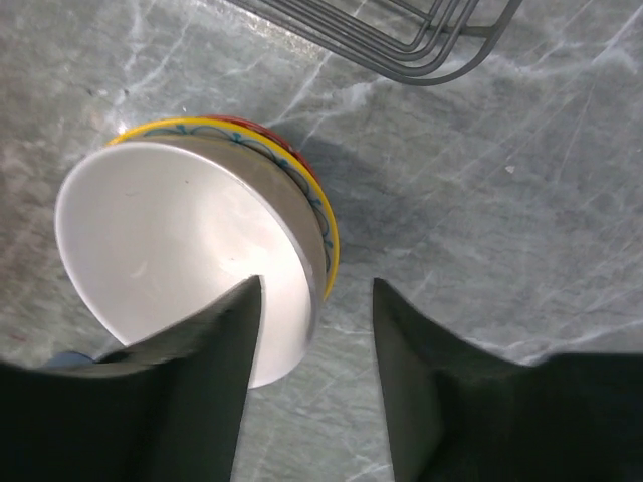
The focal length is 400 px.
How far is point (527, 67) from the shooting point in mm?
217

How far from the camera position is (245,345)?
0.119m

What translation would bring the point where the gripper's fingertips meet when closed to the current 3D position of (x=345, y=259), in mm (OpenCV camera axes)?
(16, -4, 123)

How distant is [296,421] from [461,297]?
17.2 cm

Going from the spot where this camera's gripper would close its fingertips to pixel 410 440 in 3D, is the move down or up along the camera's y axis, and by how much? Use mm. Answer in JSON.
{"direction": "down", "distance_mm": 21}

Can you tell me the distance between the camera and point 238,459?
0.354 m

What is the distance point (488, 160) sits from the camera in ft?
0.776

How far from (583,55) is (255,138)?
18.3cm

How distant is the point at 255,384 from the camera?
17.6 centimetres

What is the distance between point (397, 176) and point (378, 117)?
0.123 feet

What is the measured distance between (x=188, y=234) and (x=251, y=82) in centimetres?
10.2

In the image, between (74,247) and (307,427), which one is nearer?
(74,247)

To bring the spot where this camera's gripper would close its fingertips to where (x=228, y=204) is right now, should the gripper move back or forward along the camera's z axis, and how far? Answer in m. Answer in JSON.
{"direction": "forward", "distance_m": 0.055}

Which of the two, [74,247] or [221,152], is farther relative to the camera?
[74,247]

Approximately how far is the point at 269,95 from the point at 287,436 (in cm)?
27.3

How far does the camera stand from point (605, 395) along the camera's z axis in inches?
1.24

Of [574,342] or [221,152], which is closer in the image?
[221,152]

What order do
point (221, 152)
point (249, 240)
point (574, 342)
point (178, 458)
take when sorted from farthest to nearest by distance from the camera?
point (574, 342)
point (249, 240)
point (221, 152)
point (178, 458)

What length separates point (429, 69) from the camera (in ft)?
0.735

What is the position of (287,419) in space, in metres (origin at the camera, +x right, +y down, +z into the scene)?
(-0.034, 0.151, 0.329)

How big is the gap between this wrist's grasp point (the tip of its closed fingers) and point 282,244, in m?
0.065

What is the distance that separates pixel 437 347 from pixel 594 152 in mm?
208

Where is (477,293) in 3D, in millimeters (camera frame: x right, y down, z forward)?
(101, 37, 267)

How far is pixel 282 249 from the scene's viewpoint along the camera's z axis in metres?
0.210

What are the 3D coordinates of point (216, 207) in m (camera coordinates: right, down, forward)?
(-0.059, -0.016, 0.206)

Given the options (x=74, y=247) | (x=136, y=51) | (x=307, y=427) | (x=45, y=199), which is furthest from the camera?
(x=307, y=427)

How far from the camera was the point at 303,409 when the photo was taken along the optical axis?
0.323m
